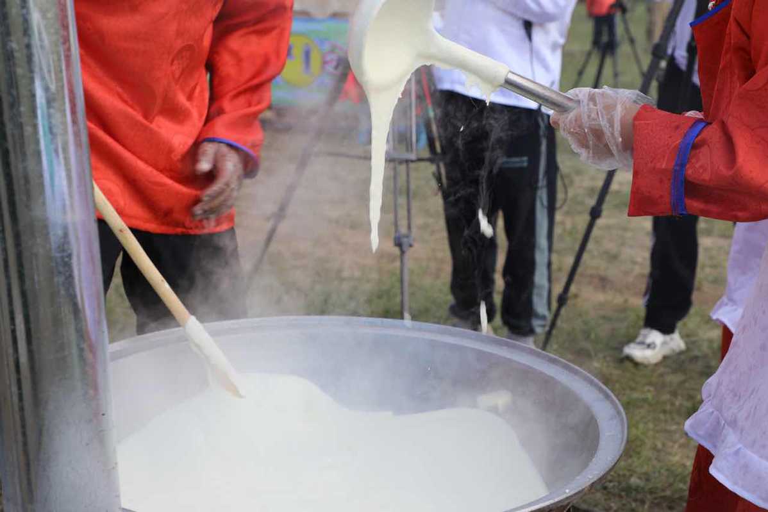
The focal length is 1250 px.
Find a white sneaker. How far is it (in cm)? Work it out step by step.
Location: (654, 346)
Edge pixels: (623, 352), (684, 341)
Apparent size = √((684 - 623)² + (352 - 341)²) = 62 px
Real size ≈ 20.0 cm
Distance = focal length × real size / apparent size = 1250 × 20.0 / 62 = 403.2 cm
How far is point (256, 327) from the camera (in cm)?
244.1
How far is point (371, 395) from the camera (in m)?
2.468
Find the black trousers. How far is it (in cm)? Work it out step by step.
Location: (673, 229)
Edge pixels: (668, 333), (673, 59)
Apparent size = √((673 - 668)² + (333 - 59)²) = 274 px
Real size ≈ 86.4 cm
Distance = focal length × real size / apparent size = 1250 × 86.4 / 274 = 394.2 cm
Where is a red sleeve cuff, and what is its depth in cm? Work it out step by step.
Location: (655, 159)
Edge pixels: (647, 215), (662, 111)
Apparent size = √((662 - 647)² + (215 - 111)²) = 105 px
Real size ≈ 17.1 cm
Distance = focal length × real size / apparent size = 1250 × 17.1 / 105 = 203.6 cm
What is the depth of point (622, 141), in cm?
210.3
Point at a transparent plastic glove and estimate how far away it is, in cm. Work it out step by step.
Location: (602, 125)
Edge pixels: (583, 159), (622, 89)
Apparent size = √((622 - 583)² + (159 - 89)²) = 80 px
Real size ≈ 13.7 cm
Distance = focal length × real size / apparent size = 1250 × 13.7 / 80 = 214.1 cm
